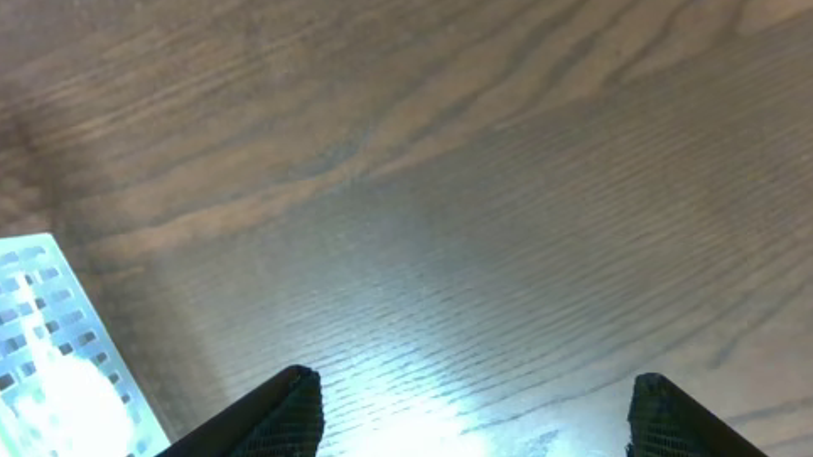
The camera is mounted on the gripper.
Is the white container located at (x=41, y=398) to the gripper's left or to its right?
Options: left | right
left
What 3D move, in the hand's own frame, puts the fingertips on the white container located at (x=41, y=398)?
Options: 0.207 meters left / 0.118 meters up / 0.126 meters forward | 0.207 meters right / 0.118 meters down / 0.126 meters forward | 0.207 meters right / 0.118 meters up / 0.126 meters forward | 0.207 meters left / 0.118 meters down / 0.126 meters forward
0.207 meters left / 0.118 meters down / 0.126 meters forward
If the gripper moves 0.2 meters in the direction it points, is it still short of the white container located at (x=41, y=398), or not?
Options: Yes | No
No
